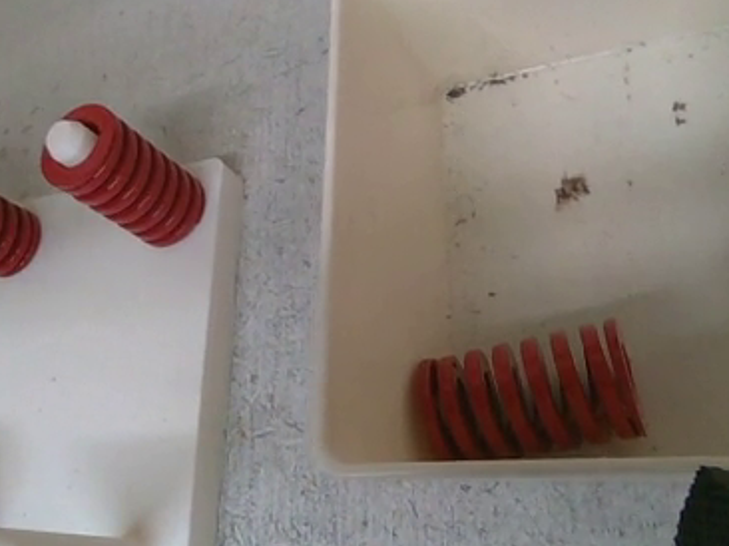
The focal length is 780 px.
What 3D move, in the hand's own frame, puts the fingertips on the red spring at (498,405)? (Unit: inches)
Right: 2.0 in, down: 2.0 in, forward: 3.4 in.
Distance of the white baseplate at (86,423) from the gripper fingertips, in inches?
7.5 in.
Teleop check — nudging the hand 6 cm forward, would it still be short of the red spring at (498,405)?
Yes.
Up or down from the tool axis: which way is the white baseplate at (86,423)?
Down.
